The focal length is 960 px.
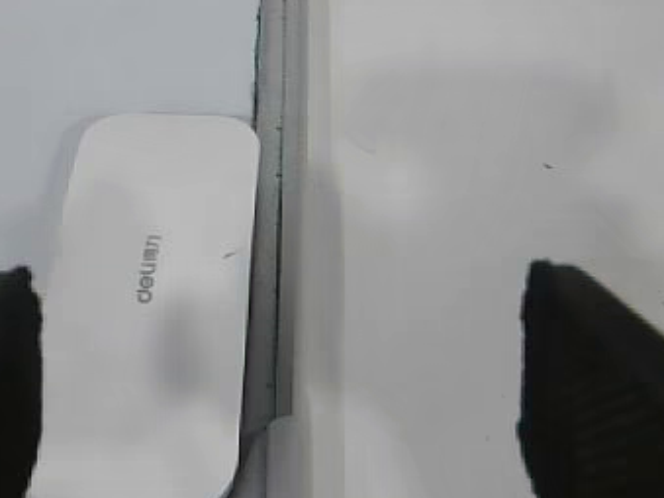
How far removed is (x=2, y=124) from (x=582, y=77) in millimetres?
238

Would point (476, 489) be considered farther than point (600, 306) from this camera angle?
Yes

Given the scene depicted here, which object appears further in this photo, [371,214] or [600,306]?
[371,214]

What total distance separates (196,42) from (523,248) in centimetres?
15.5

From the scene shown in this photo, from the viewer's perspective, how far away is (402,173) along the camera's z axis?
1.239 feet

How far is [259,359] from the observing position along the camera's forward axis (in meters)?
0.331

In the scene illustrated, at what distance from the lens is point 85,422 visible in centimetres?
28.8

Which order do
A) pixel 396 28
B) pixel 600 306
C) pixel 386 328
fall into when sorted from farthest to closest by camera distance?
pixel 396 28
pixel 386 328
pixel 600 306

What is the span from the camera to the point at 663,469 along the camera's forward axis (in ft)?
0.289

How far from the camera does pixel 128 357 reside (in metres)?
0.296

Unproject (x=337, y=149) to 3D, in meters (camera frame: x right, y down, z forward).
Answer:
(0.002, -0.039, 0.381)

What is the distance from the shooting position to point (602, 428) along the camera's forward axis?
10.0 centimetres

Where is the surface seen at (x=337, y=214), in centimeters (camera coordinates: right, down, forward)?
(0.2, -1.3, 36.7)

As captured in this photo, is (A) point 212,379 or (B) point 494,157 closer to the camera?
(A) point 212,379

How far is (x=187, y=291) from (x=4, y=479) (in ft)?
0.660

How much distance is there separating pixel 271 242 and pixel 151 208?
0.167 ft

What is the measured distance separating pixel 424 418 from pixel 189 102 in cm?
14.8

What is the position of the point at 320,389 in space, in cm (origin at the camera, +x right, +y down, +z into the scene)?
(-0.4, 4.7, 33.6)

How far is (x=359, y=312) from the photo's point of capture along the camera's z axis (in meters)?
0.349

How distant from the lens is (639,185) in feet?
1.246

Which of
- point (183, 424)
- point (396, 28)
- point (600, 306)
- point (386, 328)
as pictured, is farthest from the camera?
point (396, 28)

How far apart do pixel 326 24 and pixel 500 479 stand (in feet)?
0.649

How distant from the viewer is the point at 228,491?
0.941 feet
